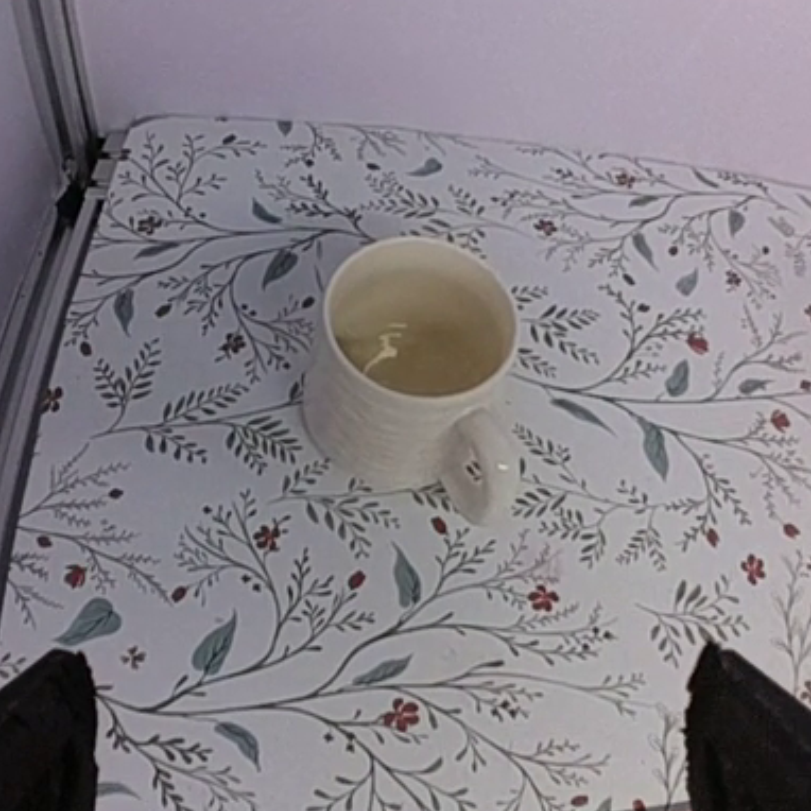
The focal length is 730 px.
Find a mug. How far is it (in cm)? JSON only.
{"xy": [417, 340], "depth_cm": 38.2}
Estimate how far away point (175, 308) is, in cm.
40.6
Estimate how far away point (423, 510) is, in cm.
35.6
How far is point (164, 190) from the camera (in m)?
0.456
